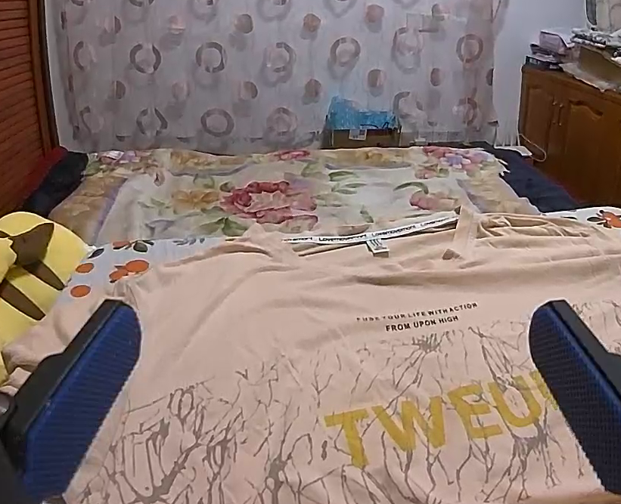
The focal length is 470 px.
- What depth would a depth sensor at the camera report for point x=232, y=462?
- Estimated at 0.8 ft.
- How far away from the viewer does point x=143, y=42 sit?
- The depth is 6.2 ft.
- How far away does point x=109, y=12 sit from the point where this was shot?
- Looks like 5.9 ft.
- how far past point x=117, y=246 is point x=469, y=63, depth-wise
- Roughly 5.1 ft farther from the camera.
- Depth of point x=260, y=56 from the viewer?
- The depth is 6.5 ft.
